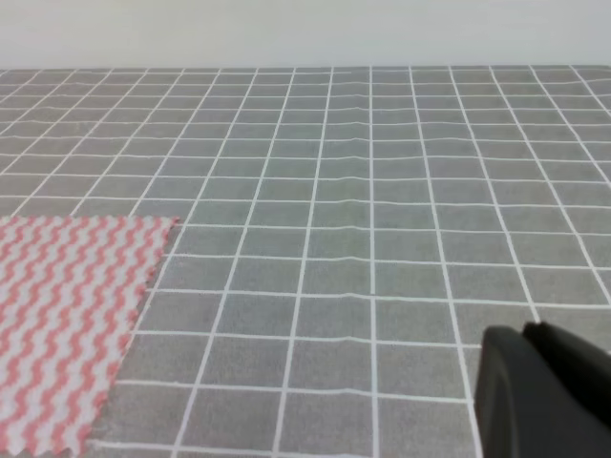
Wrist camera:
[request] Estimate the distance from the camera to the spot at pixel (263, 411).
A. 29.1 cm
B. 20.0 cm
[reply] A
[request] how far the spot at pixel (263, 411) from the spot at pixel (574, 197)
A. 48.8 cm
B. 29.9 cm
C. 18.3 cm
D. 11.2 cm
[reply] B
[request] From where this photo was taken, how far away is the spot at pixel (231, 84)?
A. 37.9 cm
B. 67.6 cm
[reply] B
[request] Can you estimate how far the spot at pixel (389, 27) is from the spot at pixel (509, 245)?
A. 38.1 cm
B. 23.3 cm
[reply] A
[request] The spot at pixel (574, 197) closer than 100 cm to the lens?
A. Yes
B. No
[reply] A
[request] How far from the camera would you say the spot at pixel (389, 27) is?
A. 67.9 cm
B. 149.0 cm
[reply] A
